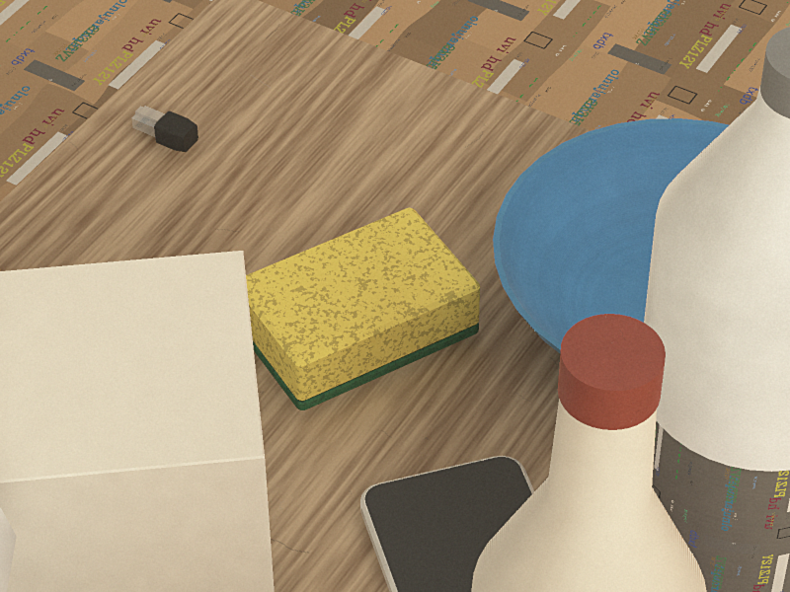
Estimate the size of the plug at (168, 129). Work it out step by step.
True span ≈ 3.5 cm
Edges: (135, 115), (196, 141)
Span in the image = √((196 − 135)² + (141 − 115)²) = 66 px
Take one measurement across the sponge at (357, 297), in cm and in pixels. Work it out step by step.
True span ≈ 7.0 cm
Edges: (332, 239), (390, 371)
Span in the image = √((390 − 332)² + (371 − 239)²) = 144 px
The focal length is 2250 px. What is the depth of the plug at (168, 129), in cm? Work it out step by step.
Distance = focal length × true span / span in the image = 2250 × 3.5 / 66 = 119.3 cm
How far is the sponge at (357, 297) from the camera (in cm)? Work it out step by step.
Distance = focal length × true span / span in the image = 2250 × 7.0 / 144 = 109.4 cm
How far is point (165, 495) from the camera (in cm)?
89.4
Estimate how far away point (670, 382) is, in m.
0.80
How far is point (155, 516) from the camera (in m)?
0.90
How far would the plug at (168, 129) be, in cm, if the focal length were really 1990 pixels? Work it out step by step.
Distance = focal length × true span / span in the image = 1990 × 3.5 / 66 = 105.5 cm
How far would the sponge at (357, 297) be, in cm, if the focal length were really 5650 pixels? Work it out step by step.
Distance = focal length × true span / span in the image = 5650 × 7.0 / 144 = 274.7 cm
